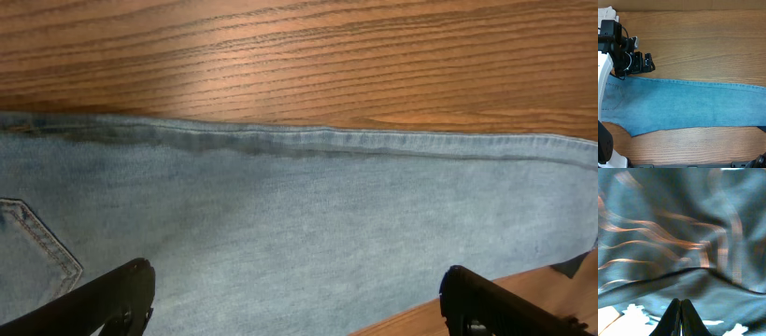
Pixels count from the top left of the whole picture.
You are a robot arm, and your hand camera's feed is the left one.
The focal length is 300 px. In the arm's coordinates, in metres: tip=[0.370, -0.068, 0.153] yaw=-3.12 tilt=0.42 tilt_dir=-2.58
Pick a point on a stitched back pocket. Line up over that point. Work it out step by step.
Stitched back pocket: at (38, 244)
Where the gripper would land: (225, 165)
Error right in the image ≈ -0.130 m
Error up in the image ≈ -0.045 m
Image right, in the arm's axes = (cos(yaw), sin(yaw)) = (cos(-3.12), sin(-3.12)) = (-1.000, -0.022)
Image up, in the arm's axes = (-sin(yaw), cos(yaw)) = (0.022, -1.000)
Move = error right × image right + error up × image up = -0.130 × (-1.000, -0.022) + (-0.045) × (0.022, -1.000) = (0.129, 0.048) m
Goal = tip + move = (0.370, -0.068) + (0.129, 0.048) = (0.499, -0.020) m
Length of the move = √(0.129² + 0.048²) = 0.138 m
Already lined up (within 0.02 m)? 0.138 ≥ 0.02, so no
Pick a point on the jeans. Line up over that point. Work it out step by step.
Jeans: at (299, 224)
Where the gripper would land: (225, 165)
Error right in the image ≈ 0.064 m
Error up in the image ≈ -0.060 m
Image right, in the arm's axes = (cos(yaw), sin(yaw)) = (cos(-3.12), sin(-3.12)) = (-1.000, -0.022)
Image up, in the arm's axes = (-sin(yaw), cos(yaw)) = (0.022, -1.000)
Move = error right × image right + error up × image up = 0.064 × (-1.000, -0.022) + (-0.060) × (0.022, -1.000) = (-0.065, 0.059) m
Goal = tip + move = (0.370, -0.068) + (-0.065, 0.059) = (0.305, -0.009) m
Length of the move = √((-0.065)² + 0.059²) = 0.088 m
Already lined up (within 0.02 m)? 0.088 ≥ 0.02, so no
